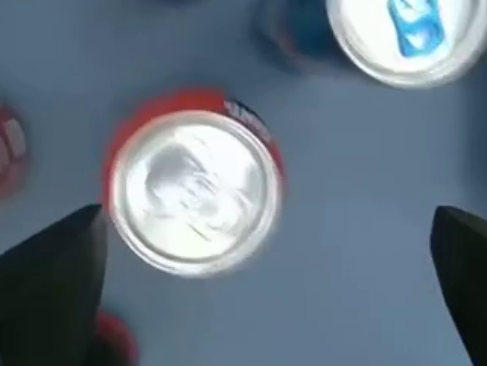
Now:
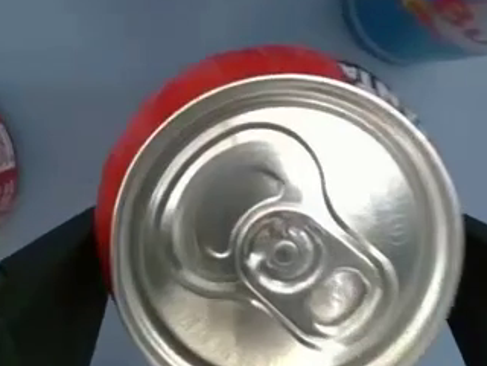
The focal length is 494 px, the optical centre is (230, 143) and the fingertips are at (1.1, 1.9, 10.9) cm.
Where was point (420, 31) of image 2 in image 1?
[296, 65]
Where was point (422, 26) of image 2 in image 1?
[295, 61]
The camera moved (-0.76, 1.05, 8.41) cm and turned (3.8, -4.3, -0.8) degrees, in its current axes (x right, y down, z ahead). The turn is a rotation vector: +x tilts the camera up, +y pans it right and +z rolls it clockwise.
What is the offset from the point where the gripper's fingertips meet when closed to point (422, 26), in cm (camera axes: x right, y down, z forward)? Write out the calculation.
Match in image 1: (295, 61)
Lens distortion: small
Without the rotation = (295, 61) rotated by (-3.8, 4.3, 0.8) degrees = (333, 95)
Parallax in x = 333 - 422 = -89 px
Pixels from centre = 333 - 230 = 103 px
Depth = (focal length · move right - pixels from centre · move ahead) / parallax = (494 · (-0.76) - 103 · 8.41) / (-89) = (-375.44 - 866.23) / (-89) = -1241.67 / (-89) = 14.0 cm
Right of the camera = (x - centre x) · depth / focal length = (422 - 230) · 14.0 / 494 = 5.4 cm
Down from the camera = (y - centre y) · depth / focal length = (26 - 143) · 14.0 / 494 = -3.3 cm
From the fingertips = (right, down, depth) - fingertips = (5.4, -3.3, 14.0) - (1.1, 1.9, 10.9) = (4.3, -5.2, 3.1) cm
Between the fingers? no
